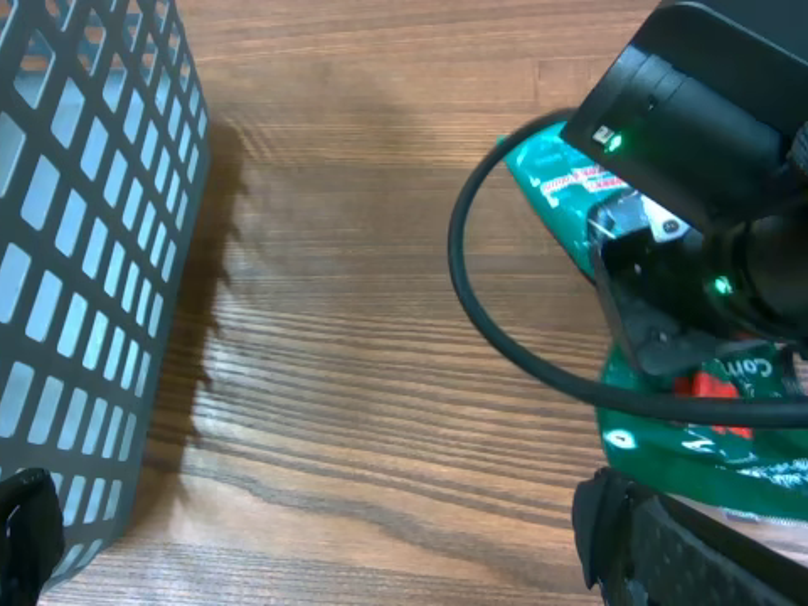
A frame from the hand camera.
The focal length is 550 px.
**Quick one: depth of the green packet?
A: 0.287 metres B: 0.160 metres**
A: 0.287 metres

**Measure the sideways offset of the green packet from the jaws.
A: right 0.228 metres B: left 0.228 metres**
A: right 0.228 metres

